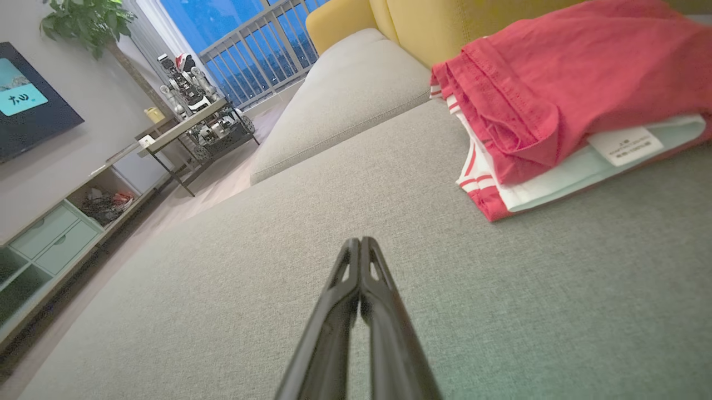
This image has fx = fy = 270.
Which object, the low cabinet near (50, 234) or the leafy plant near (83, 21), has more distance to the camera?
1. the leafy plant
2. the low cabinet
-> 1
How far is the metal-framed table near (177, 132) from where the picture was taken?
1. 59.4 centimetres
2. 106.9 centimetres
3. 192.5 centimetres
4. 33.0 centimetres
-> 3
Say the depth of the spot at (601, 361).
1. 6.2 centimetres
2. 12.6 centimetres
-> 2
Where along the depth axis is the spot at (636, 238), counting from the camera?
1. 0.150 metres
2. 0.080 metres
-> 1
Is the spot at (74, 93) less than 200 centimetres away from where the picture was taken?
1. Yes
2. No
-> 2
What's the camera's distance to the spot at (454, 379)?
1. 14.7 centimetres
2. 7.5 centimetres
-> 1
